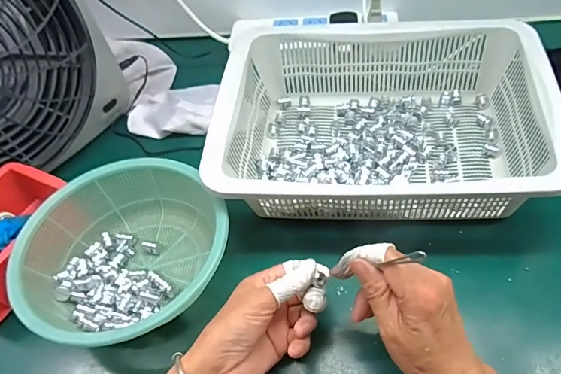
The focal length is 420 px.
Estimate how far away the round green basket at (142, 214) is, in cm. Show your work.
Edges: (11, 252), (224, 252)
True size ~ 20.3 cm
Apparent size = 224 - 11 = 213 px
Depth = focal length * true size / apparent size = 420 * 20.3 / 213 = 40.0 cm
